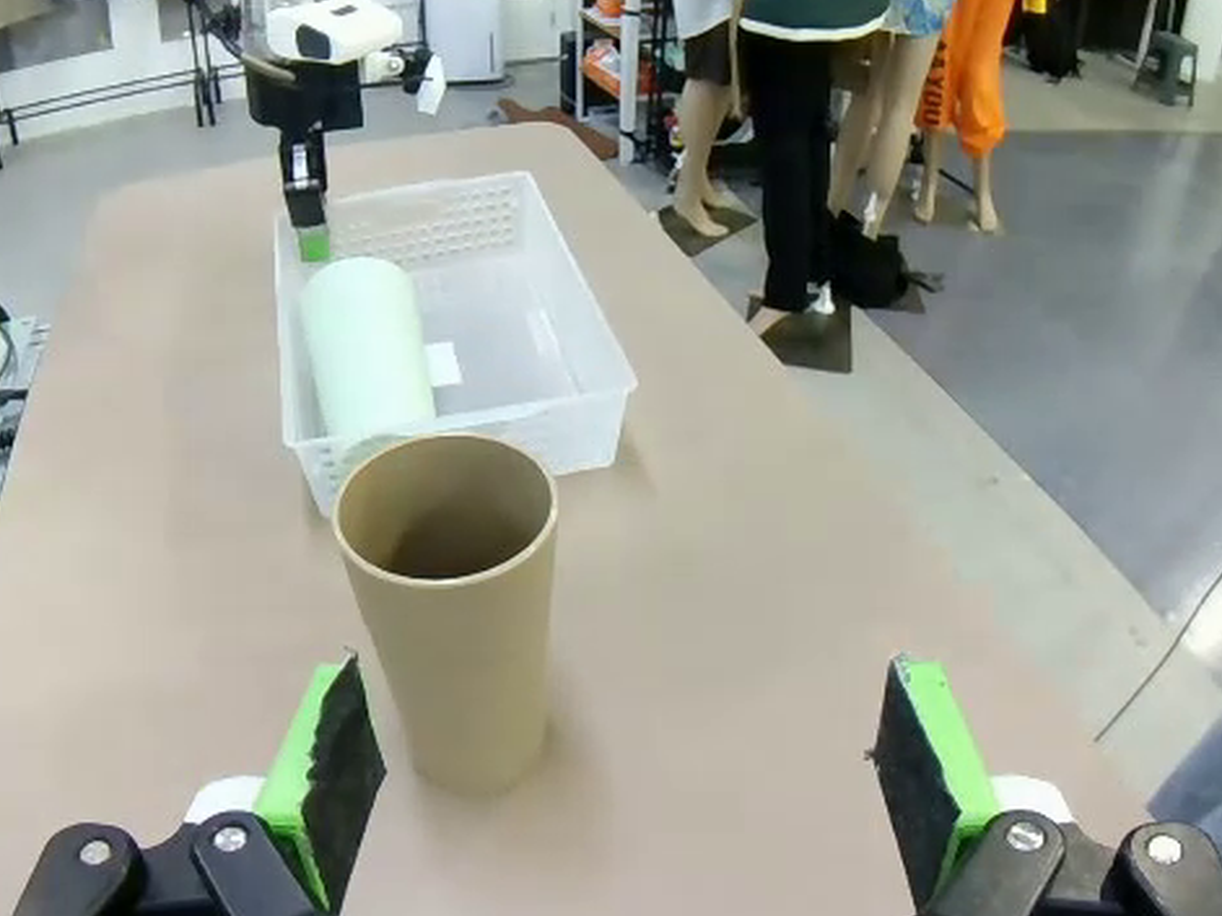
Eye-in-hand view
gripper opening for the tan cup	7.3cm.
